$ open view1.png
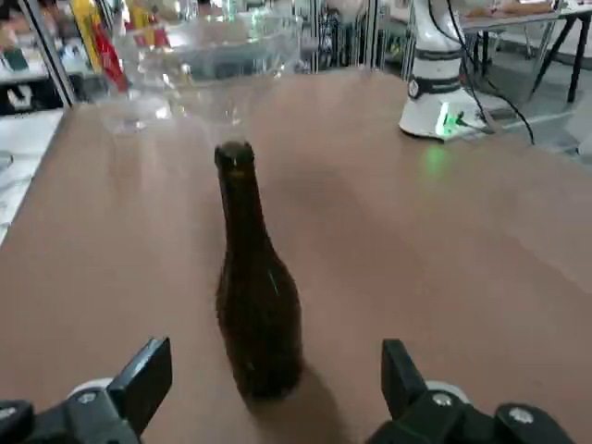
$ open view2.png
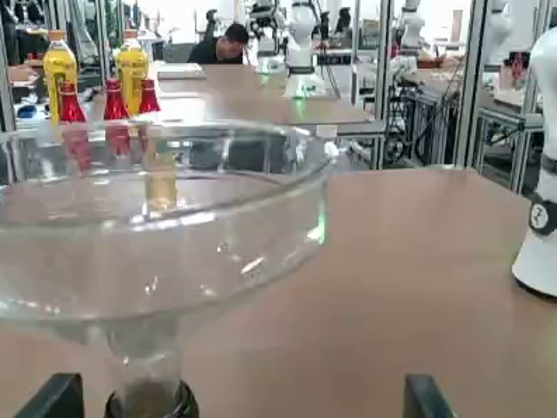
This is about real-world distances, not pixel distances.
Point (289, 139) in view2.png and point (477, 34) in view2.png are 1353 mm apart.
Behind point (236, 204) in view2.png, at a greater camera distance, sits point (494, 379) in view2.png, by 515 mm.
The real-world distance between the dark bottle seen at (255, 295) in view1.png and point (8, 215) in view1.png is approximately 661 mm.
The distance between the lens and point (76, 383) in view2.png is 137 mm.
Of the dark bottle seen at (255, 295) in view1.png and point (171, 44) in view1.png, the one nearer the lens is point (171, 44) in view1.png.
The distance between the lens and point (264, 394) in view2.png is 612 mm.
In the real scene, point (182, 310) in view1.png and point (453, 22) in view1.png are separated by 811 mm, point to point.
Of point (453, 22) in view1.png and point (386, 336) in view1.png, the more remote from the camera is point (453, 22) in view1.png.
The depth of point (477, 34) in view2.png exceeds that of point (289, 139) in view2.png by 1185 mm.
